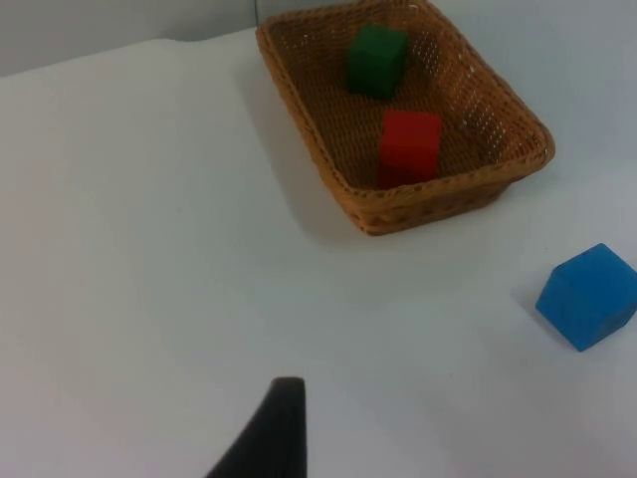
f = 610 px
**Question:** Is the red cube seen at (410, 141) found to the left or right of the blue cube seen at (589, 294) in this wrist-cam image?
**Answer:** left

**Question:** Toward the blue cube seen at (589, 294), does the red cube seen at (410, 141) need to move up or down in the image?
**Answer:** down

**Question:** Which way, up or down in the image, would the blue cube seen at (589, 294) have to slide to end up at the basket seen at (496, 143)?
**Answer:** up

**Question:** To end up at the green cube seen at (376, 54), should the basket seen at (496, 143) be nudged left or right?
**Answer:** left

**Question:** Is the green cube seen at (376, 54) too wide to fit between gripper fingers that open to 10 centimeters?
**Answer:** nope

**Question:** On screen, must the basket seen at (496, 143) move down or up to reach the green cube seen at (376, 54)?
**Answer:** up

